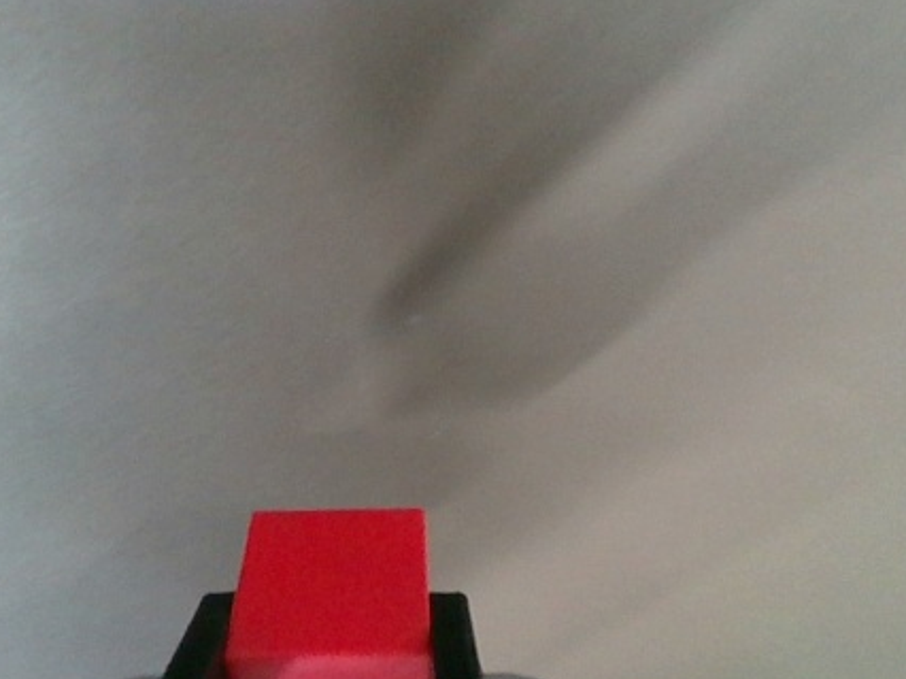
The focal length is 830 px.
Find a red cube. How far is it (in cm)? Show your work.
Pixel: (328, 646)
Opposite edges: (228, 643), (428, 639)
Apparent size = √((428 - 228)² + (643 - 639)²) = 200 px
Real size ≈ 3.4 cm
Depth = focal length · real size / apparent size = 830 · 3.4 / 200 = 14.1 cm
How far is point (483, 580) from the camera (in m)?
0.251
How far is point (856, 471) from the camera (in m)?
0.232
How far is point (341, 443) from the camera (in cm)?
21.3
